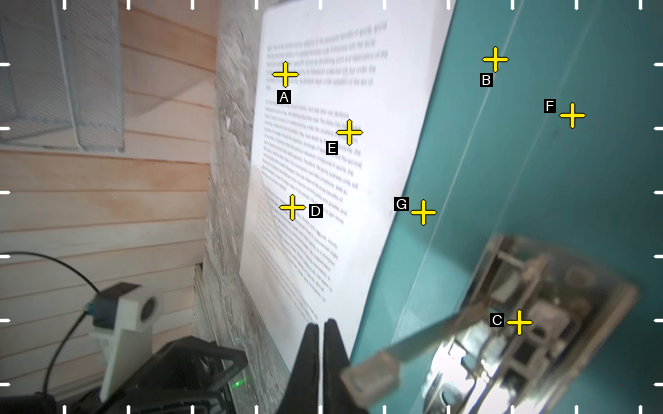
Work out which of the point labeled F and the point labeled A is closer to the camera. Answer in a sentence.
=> The point labeled F is closest.
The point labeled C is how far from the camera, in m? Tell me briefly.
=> About 0.080m from the camera.
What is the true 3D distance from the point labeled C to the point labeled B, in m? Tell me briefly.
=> About 0.090m.
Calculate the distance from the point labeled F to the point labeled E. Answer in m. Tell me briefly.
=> approx 0.099m
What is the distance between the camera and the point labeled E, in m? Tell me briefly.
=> About 0.150m from the camera.
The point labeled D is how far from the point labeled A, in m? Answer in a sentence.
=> That's roughly 0.115m.
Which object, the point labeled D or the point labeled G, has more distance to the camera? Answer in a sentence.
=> The point labeled D, it's more distant.
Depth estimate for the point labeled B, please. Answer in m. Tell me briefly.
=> Around 0.087m.
